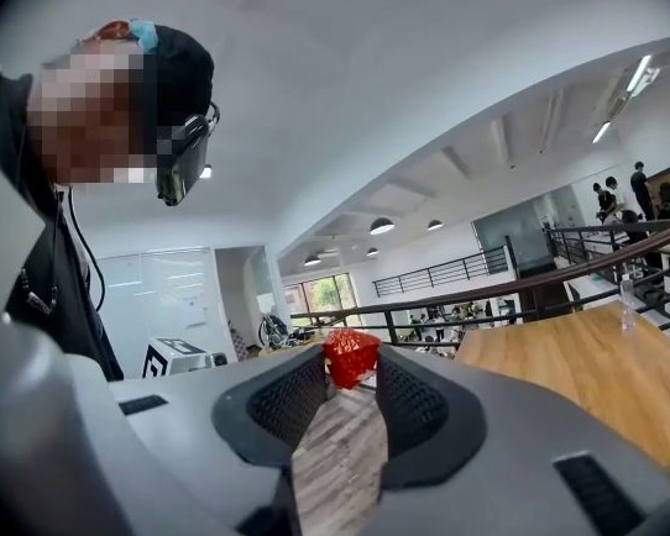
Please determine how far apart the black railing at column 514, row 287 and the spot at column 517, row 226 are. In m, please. Roughly 5.74 meters.
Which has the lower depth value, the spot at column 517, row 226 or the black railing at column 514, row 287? The black railing at column 514, row 287.
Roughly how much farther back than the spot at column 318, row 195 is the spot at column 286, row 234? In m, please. Roughly 0.78 meters.
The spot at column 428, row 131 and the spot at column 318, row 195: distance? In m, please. Roughly 1.47 meters.
